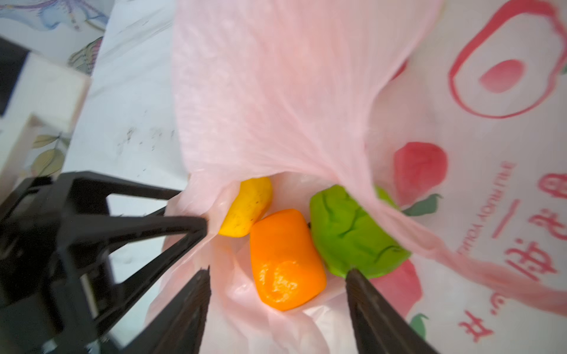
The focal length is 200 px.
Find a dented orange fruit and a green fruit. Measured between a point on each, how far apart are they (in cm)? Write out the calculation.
Dented orange fruit: at (290, 278), depth ~ 13.9 cm
Green fruit: at (353, 244), depth ~ 12.5 cm
Offset across the image ~ 4.7 cm
Depth offset = 13.9 - 12.5 = 1.4 cm
Straight-line distance = sqrt(offset across the image**2 + depth offset**2) = sqrt(4.7**2 + 1.4**2) = 4.9 cm
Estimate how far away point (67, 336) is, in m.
0.096
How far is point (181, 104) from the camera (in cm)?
7.0
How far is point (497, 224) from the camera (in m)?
0.149
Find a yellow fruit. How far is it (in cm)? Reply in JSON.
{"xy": [251, 204], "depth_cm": 17.1}
